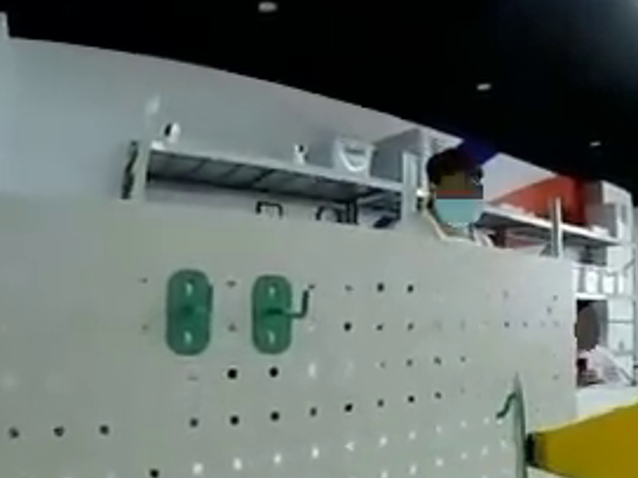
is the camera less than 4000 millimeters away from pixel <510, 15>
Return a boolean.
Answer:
True
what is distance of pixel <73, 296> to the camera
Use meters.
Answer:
It's about 0.232 meters away.
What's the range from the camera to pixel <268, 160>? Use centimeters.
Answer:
254.4 centimeters, roughly.
